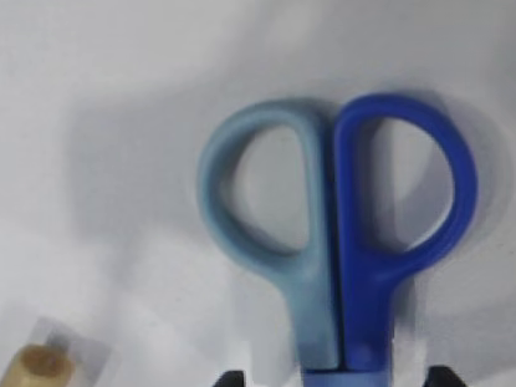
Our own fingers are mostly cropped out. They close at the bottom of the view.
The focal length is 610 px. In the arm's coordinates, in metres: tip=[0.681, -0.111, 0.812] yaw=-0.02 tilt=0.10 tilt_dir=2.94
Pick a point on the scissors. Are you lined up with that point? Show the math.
Scissors: at (341, 269)
Going straight down, the gripper lands at: (332, 375)
Gap right in the image: about 0.002 m
Gap up in the image: about 0.023 m
Image right, in the arm's axes = (cos(yaw), sin(yaw)) = (cos(-0.02), sin(-0.02)) = (1.000, -0.020)
Image up, in the arm's axes = (-sin(yaw), cos(yaw)) = (0.020, 1.000)
Move = gap right * image right + gap up * image up = 0.002 * (1.000, -0.020) + 0.023 * (0.020, 1.000) = (0.002, 0.023) m
Goal = tip + move = (0.681, -0.111) + (0.002, 0.023) = (0.683, -0.088) m
Length of the move = sqrt(0.002^2 + 0.023^2) = 0.023 m
Lined up (within 0.02 m)? 0.023 >= 0.02, so no
